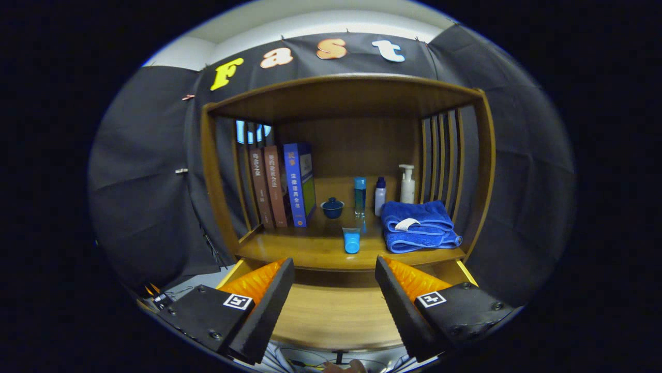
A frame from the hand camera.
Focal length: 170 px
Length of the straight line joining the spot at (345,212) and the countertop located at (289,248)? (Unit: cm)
Roughly 27.1 centimetres.
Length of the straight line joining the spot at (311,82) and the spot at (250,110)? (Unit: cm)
Roughly 19.2 centimetres.
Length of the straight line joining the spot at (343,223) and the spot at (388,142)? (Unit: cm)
Roughly 35.3 centimetres.
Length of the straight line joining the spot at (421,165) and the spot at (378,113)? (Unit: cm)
Roughly 26.0 centimetres.
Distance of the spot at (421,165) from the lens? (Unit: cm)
54.7 centimetres.
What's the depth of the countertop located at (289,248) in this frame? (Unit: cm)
About 39.0 centimetres.
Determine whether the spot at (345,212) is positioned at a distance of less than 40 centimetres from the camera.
no
